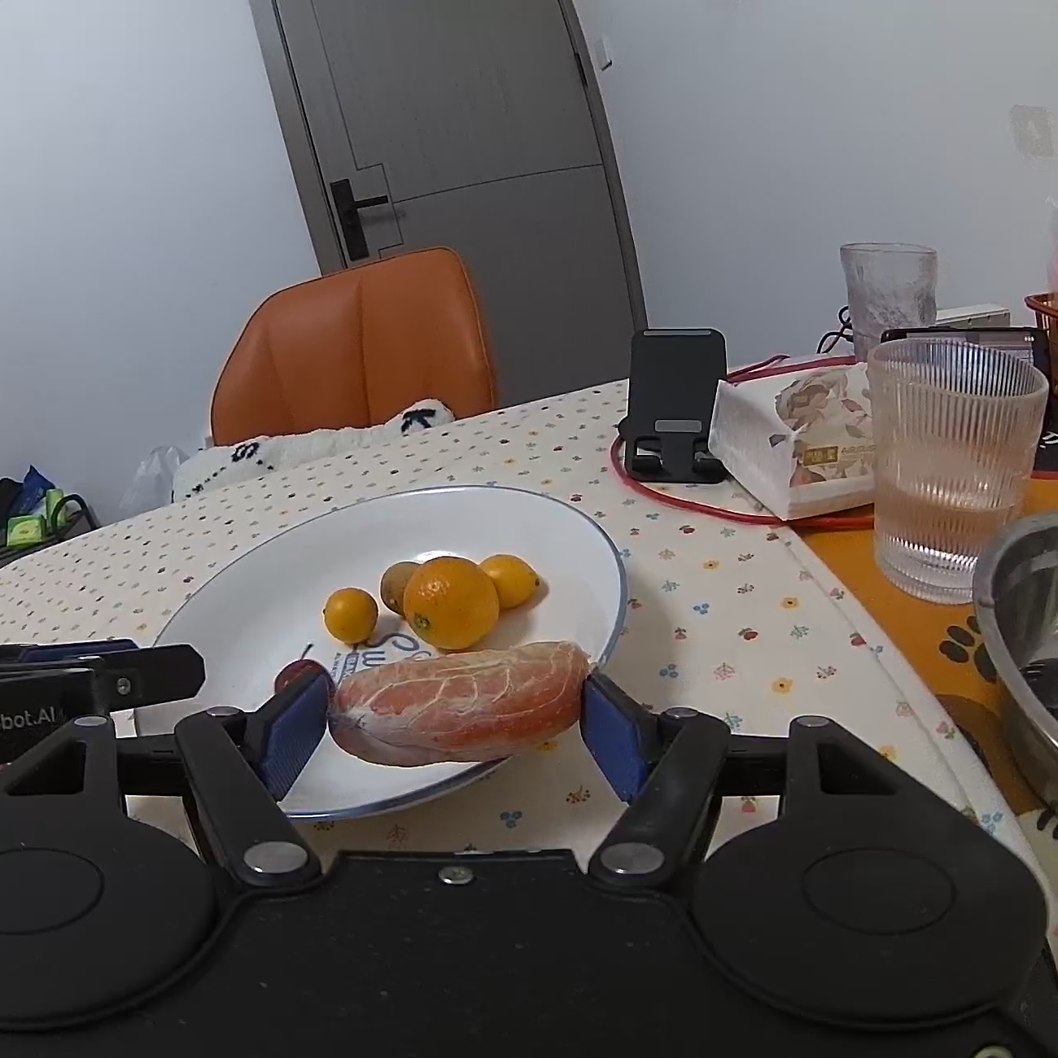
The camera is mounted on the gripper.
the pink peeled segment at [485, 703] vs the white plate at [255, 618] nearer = pink peeled segment
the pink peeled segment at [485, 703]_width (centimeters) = 2.4
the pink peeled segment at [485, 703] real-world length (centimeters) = 5.6
